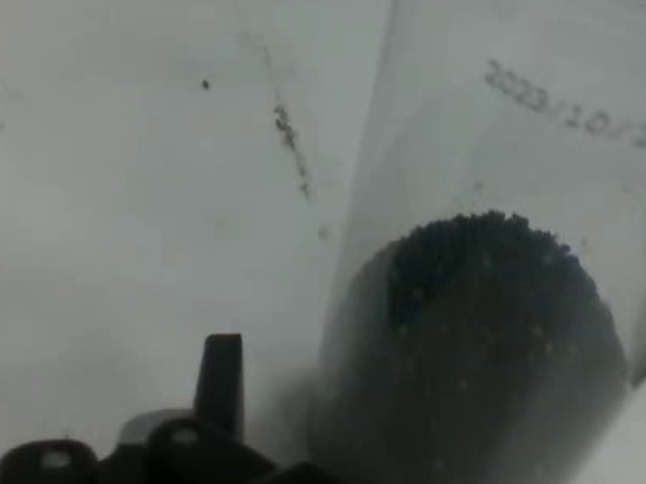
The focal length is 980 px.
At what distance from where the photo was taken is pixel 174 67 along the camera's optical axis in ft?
1.067

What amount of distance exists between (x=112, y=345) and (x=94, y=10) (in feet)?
0.445

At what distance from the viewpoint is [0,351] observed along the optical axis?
25.4cm

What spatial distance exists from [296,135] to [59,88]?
0.256ft

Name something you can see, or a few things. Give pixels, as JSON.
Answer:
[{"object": "jar", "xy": [552, 205]}]

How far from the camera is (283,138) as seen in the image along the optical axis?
12.26 inches

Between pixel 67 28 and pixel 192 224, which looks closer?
pixel 192 224

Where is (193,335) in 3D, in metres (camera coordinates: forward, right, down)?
(0.264, -0.035, 0.025)

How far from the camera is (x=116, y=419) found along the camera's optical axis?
0.246m

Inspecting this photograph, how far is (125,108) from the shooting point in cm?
31.1

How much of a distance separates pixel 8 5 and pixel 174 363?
0.503 feet

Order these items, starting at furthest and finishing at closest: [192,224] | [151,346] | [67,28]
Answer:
1. [67,28]
2. [192,224]
3. [151,346]

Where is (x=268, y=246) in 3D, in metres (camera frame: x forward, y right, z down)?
(0.285, -0.016, 0.001)

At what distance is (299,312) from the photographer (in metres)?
0.272

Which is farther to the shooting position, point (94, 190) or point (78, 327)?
point (94, 190)

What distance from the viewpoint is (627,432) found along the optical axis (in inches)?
10.36

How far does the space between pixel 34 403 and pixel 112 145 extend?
8.9cm

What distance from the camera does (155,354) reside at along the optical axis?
25.9cm
